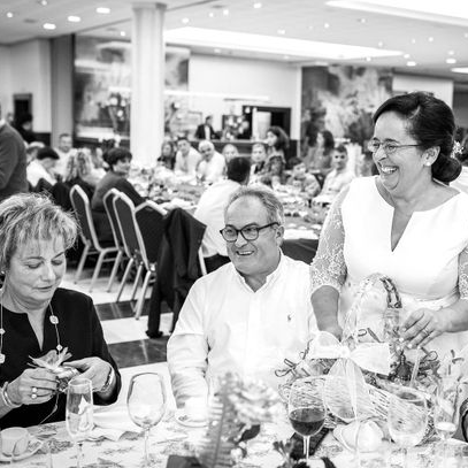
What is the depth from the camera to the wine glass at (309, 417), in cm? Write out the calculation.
Edges: (301, 378), (308, 457)
Actual size across the line of sight ≈ 19.0 cm
Size in pixels = √((308 - 301)² + (457 - 378)²) = 79 px
Focal length ≈ 720 px
Depth = focal length × actual size / size in pixels = 720 × 19.0 / 79 = 173.2 cm
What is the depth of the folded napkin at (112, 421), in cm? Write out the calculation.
Edges: (91, 431), (140, 431)
Actual size across the line of sight ≈ 13.1 cm
Size in pixels = 140 - 91 = 49 px
Depth = focal length × actual size / size in pixels = 720 × 13.1 / 49 = 192.5 cm
